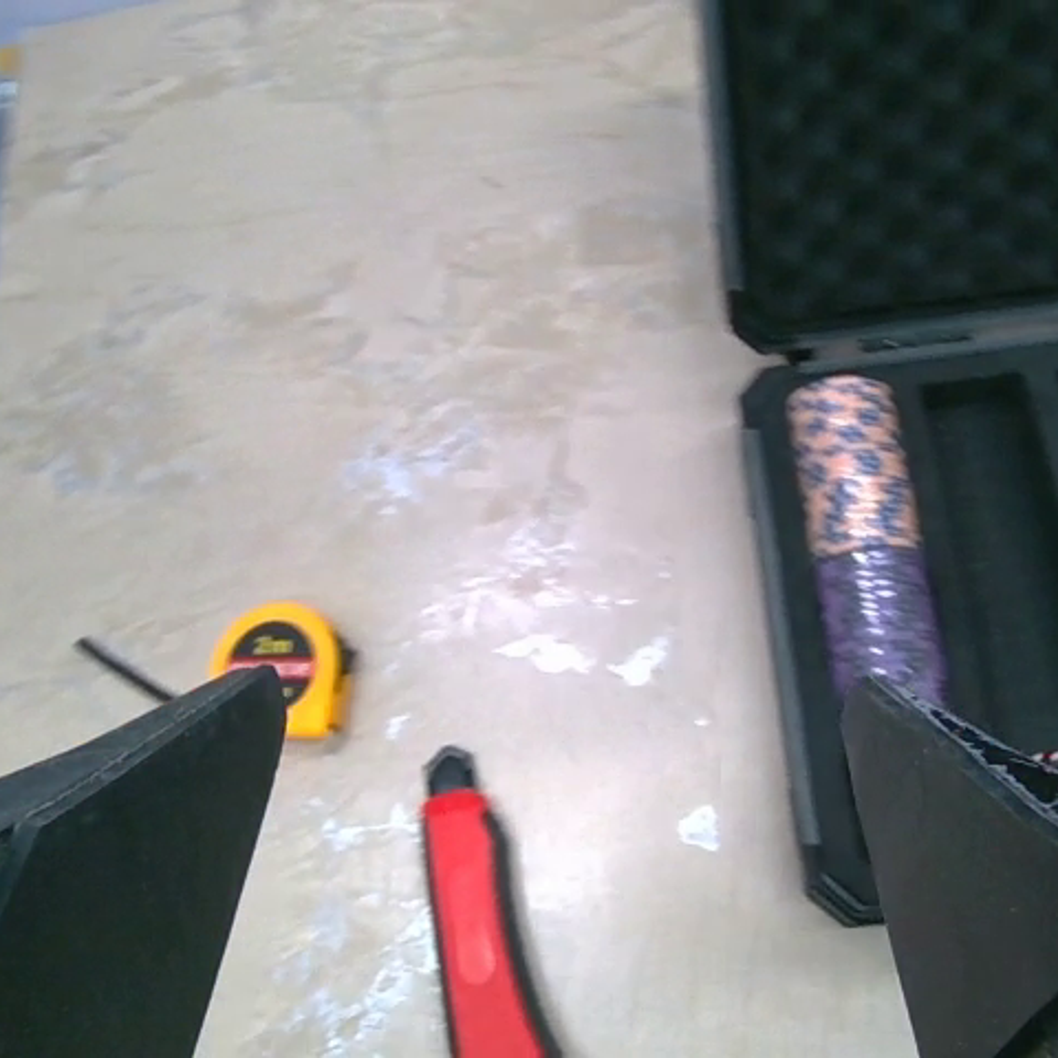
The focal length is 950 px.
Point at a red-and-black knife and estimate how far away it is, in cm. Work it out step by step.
Position in the image: (490, 997)
Endpoints: (434, 919), (515, 898)
Size in pixels = √((515 - 434)² + (919 - 898)²) = 84 px
Real size ≈ 3.1 cm
Depth = focal length × real size / size in pixels = 950 × 3.1 / 84 = 35.1 cm
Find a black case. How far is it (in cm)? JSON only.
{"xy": [1008, 247], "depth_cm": 37.8}
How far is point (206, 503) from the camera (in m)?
0.453
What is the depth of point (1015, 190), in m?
0.371
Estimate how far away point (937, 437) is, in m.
0.385
